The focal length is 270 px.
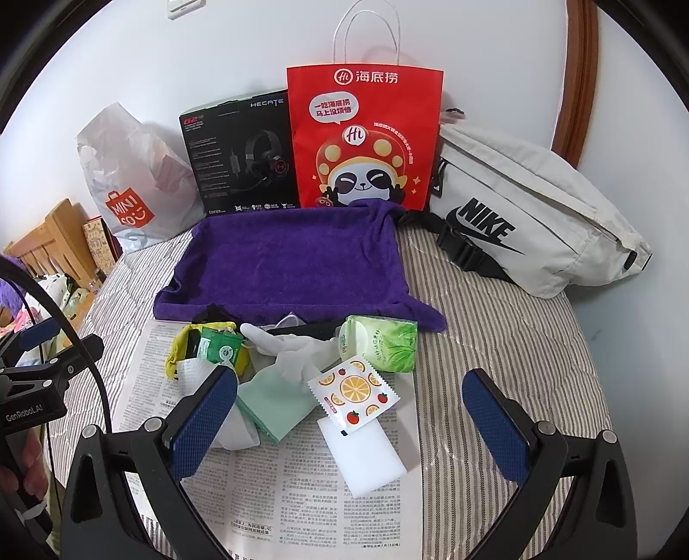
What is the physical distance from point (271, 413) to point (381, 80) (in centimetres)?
43.9

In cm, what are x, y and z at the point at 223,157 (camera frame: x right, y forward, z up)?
(-22.6, 38.8, 24.1)

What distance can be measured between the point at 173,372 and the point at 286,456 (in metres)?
0.167

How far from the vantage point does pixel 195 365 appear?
234 millimetres

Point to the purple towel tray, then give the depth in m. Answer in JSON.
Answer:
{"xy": [293, 259], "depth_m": 0.389}

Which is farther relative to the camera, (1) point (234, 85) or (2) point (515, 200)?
(1) point (234, 85)

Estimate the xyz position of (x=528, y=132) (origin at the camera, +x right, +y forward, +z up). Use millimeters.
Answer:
(380, 392, 341)

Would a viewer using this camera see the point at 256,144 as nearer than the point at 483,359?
No

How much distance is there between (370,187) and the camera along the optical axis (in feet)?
1.363

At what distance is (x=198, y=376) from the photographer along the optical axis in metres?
0.230

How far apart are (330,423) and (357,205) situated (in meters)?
0.337

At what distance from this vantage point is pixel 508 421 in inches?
2.68

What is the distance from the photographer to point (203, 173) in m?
0.408

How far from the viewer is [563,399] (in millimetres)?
232

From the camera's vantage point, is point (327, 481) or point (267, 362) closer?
point (327, 481)

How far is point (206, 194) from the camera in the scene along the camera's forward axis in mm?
445

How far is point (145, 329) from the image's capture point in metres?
0.302

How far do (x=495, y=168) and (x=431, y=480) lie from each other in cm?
39.1
